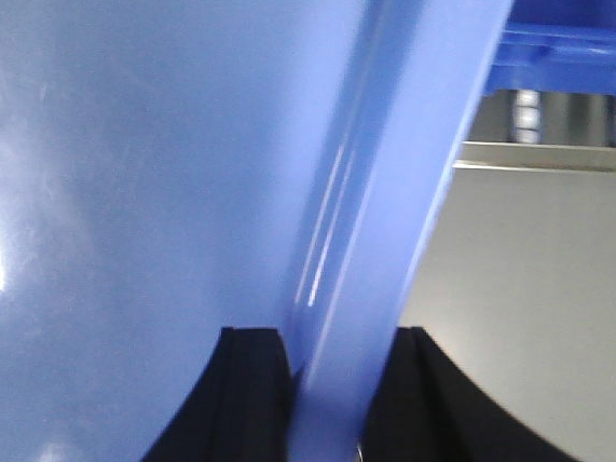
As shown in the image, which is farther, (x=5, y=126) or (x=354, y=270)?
(x=5, y=126)

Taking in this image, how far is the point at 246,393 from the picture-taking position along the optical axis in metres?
0.087

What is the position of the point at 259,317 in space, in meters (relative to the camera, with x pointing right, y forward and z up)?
(-0.015, 0.162, -0.026)

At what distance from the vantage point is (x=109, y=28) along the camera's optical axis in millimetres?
162

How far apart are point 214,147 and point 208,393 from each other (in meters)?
0.088

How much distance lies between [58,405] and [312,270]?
0.100m

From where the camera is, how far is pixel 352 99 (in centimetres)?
14.7

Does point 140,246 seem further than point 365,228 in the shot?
Yes

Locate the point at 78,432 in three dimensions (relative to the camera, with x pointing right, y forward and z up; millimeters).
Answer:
(-77, 182, -67)

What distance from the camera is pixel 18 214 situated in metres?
0.168

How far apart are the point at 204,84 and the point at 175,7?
24mm

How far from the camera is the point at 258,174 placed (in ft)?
0.525

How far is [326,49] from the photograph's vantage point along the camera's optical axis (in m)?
0.147

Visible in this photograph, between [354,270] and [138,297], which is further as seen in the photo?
[138,297]

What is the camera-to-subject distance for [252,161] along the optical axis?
0.160 meters

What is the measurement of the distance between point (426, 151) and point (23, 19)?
134 mm

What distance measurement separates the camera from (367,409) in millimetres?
94
